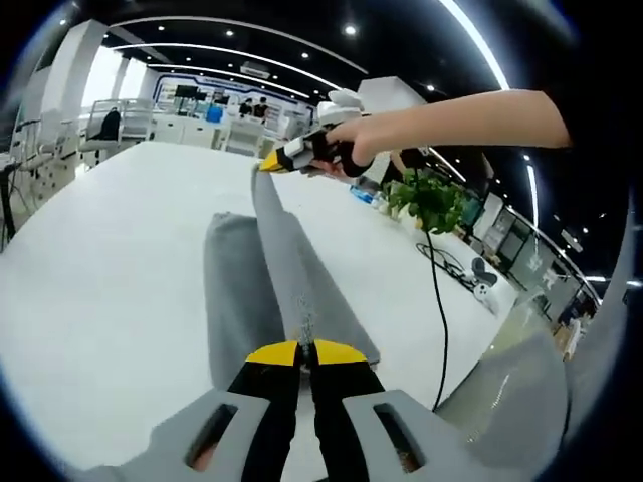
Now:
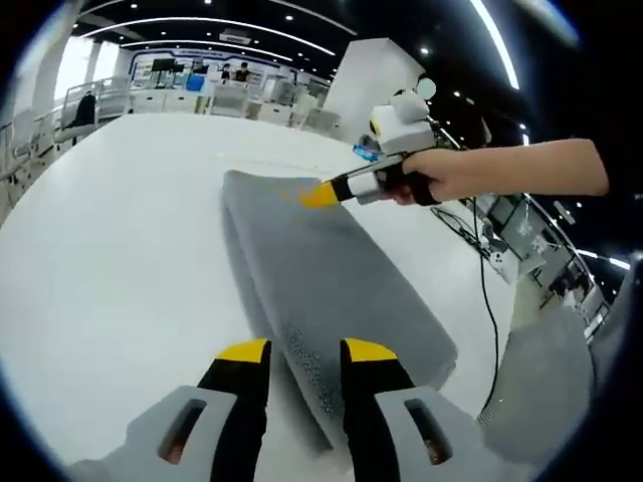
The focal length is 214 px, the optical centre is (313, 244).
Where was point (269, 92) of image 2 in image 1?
[283, 130]
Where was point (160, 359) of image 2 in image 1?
[148, 311]
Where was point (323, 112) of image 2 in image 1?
hidden
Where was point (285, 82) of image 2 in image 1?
[300, 120]
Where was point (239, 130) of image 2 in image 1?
[247, 169]
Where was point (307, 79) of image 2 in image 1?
hidden
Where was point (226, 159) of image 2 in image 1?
[227, 197]
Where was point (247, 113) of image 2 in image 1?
[261, 149]
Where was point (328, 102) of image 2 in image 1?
hidden
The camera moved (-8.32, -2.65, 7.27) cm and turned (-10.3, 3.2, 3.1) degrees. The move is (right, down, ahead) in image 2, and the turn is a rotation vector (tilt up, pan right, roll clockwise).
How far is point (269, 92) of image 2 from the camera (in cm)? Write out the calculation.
In image 1: (283, 130)
Lens distortion: too large to triangulate
Depth by eye ≈ 282.9 cm
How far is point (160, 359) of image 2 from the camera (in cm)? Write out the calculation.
In image 1: (148, 311)
Lens distortion: too large to triangulate
Depth by eye ≈ 10.1 cm
